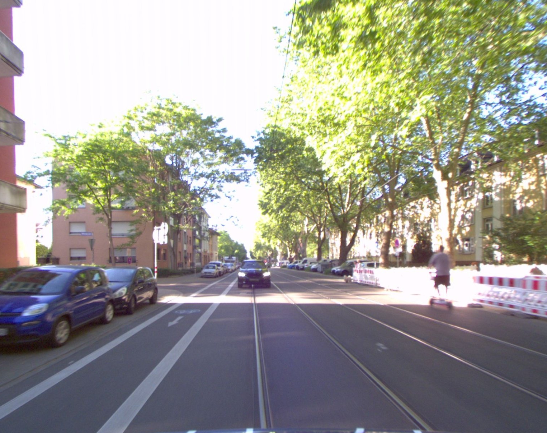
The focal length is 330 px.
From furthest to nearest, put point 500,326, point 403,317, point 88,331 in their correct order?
point 403,317
point 500,326
point 88,331

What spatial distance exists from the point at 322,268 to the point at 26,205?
36.1 m

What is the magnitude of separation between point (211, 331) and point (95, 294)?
9.66 ft

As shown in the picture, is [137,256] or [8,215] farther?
[137,256]

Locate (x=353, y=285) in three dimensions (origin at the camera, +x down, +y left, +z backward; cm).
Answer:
(485, -546, -2274)

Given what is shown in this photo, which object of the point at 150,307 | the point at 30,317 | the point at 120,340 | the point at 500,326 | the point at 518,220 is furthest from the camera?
the point at 518,220

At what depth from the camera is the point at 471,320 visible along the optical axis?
365 inches

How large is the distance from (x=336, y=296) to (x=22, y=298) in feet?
40.9

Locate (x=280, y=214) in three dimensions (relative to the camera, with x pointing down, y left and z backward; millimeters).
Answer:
(-42, -856, -52071)

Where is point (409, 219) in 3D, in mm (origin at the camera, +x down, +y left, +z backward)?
(778, -19195, -48704)

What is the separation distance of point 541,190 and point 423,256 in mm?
13539

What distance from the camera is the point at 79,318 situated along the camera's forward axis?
642 centimetres

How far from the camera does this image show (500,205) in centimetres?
3170

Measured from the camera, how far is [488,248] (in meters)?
33.0

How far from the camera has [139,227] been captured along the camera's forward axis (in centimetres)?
3428

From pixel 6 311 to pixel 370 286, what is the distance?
1967 centimetres

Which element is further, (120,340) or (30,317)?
(120,340)

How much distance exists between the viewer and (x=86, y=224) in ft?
111

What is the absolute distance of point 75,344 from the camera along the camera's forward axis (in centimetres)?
637

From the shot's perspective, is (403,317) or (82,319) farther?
(403,317)

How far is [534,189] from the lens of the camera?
2851cm

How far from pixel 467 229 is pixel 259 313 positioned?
109 feet

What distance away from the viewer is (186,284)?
23.6 metres
